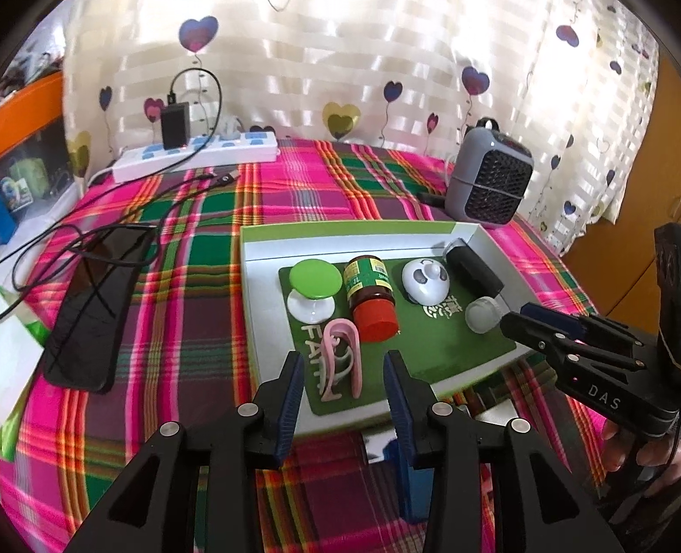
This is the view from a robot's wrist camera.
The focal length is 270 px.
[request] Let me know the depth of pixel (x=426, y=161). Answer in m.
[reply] 0.487 m.
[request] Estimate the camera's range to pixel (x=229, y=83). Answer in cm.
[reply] 32.0 cm.
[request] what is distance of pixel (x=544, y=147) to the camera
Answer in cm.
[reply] 48.3 cm.
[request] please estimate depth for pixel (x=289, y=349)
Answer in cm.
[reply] 16.2 cm.
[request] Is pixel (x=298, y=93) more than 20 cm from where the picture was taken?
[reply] Yes.
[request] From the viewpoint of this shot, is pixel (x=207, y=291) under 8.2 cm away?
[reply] No.
